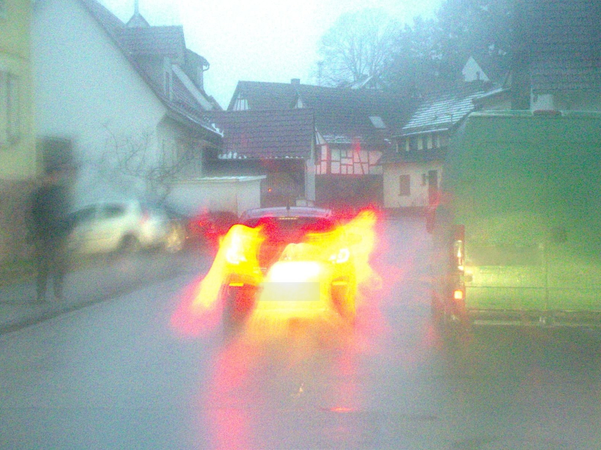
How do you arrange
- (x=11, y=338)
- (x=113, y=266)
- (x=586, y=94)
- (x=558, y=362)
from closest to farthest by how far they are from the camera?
(x=558, y=362) < (x=11, y=338) < (x=113, y=266) < (x=586, y=94)

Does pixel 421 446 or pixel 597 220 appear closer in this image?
pixel 421 446

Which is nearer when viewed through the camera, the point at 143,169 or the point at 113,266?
the point at 113,266

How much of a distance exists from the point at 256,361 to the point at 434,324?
260 cm

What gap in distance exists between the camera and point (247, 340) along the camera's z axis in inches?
581

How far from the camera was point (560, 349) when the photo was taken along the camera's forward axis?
1295 centimetres

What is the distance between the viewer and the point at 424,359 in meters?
12.7

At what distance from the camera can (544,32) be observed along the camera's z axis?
121 ft

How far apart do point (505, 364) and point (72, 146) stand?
2762cm

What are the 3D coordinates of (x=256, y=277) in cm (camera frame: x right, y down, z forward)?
(-50, 60, 1475)

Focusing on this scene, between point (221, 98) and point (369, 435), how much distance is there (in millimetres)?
55809

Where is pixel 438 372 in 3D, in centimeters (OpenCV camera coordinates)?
(123, 132, 1162)

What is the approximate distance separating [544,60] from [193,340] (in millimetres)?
24081

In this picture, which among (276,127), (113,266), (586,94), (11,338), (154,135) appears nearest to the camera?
(11,338)

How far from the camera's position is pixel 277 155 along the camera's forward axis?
59.0m

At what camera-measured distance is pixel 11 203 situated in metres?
28.0

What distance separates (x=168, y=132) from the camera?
46.9 meters

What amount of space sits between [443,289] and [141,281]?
1156 cm

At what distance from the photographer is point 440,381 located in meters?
11.0

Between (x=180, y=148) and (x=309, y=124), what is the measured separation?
11721 millimetres

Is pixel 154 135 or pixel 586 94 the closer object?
pixel 586 94

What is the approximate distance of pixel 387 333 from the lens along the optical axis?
1471cm

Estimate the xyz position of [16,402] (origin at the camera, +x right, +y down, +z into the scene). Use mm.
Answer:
(-2167, 1346, 9882)
